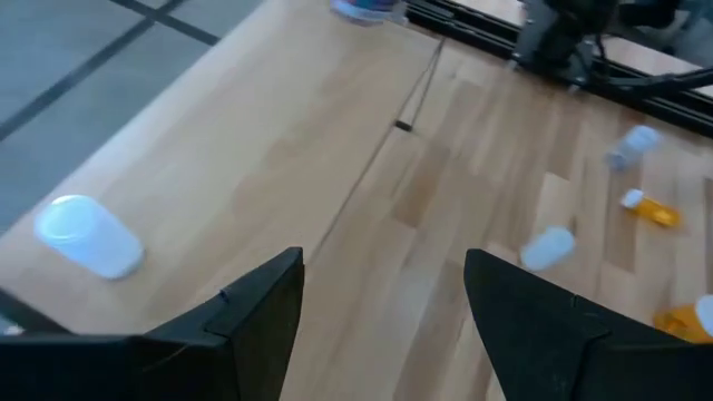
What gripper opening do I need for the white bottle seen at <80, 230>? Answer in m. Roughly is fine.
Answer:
Around 0.03 m across.
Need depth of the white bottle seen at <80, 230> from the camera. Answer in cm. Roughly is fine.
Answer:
Somewhere near 20 cm.
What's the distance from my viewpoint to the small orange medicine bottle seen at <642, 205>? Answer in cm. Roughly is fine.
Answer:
Approximately 48 cm.
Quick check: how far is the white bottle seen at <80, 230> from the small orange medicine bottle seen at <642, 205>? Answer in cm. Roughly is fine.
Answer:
Approximately 60 cm.
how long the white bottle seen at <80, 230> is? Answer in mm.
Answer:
Around 64 mm, longest side.
